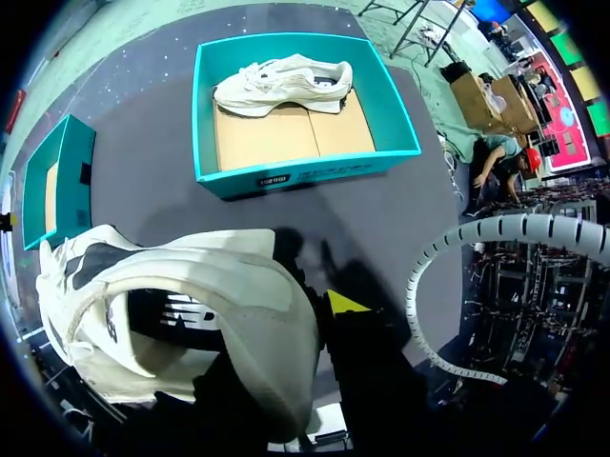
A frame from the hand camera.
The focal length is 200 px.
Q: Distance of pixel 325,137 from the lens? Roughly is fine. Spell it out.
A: forty-two centimetres
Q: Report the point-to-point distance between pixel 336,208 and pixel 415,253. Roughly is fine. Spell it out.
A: twenty-four centimetres
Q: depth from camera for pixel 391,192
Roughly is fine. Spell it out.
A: forty-six centimetres
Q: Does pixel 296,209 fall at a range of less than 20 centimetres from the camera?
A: no
